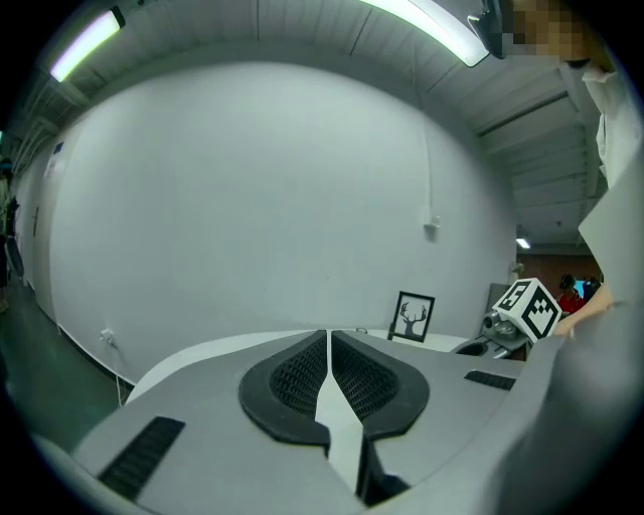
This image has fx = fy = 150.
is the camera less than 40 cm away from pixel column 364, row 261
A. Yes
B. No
B.
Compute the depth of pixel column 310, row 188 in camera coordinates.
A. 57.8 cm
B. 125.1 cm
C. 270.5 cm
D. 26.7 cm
A.
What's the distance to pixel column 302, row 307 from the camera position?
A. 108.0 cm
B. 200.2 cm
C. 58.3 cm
C.
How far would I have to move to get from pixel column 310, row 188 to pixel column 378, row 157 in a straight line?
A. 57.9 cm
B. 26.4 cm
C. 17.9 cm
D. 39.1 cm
D.
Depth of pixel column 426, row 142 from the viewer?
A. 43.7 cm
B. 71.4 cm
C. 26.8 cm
B.
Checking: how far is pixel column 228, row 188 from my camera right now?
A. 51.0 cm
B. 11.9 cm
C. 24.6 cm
A.
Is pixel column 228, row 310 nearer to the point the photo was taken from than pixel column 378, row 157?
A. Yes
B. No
A.
